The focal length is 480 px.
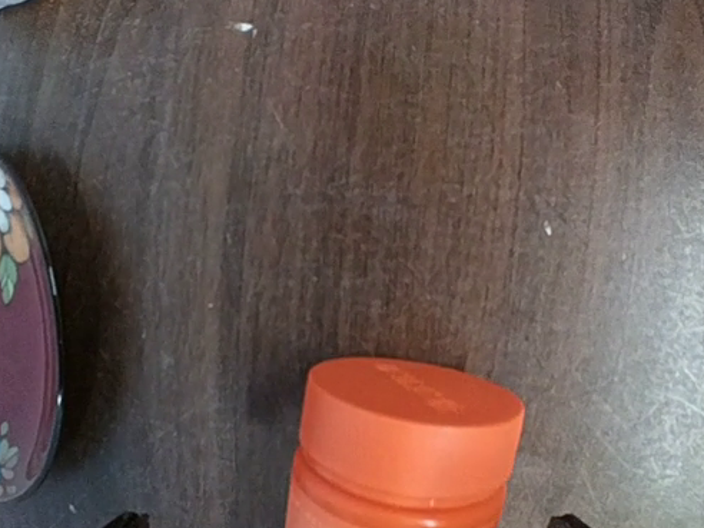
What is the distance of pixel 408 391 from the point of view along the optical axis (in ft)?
0.34

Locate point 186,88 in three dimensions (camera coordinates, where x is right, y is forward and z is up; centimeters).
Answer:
(-5.4, 14.7, 5.9)

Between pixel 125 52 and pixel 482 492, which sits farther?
pixel 125 52

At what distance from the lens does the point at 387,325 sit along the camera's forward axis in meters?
0.14

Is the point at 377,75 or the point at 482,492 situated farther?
the point at 377,75

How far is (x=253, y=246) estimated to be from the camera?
0.14 meters

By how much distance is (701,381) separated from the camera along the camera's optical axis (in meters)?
0.12

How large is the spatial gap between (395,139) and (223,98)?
0.06 m

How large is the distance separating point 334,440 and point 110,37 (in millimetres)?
162

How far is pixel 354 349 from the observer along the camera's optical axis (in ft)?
0.45

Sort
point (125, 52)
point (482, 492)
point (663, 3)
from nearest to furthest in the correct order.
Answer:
point (482, 492) < point (663, 3) < point (125, 52)

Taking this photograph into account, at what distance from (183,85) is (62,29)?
0.242 ft

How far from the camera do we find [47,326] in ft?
0.46

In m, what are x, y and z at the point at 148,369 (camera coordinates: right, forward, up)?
(-0.070, 0.152, -0.036)

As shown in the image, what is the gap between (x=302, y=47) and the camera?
5.49 inches

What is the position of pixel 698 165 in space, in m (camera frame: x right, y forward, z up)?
(0.104, 0.118, 0.032)

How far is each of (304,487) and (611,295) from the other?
0.10 meters

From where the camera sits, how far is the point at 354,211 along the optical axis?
13.8 centimetres

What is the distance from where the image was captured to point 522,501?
13.0 cm

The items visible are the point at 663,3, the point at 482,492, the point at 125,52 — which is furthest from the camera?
the point at 125,52

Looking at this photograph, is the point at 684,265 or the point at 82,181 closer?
the point at 684,265

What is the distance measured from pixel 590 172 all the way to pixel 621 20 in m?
0.05

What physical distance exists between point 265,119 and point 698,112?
135mm
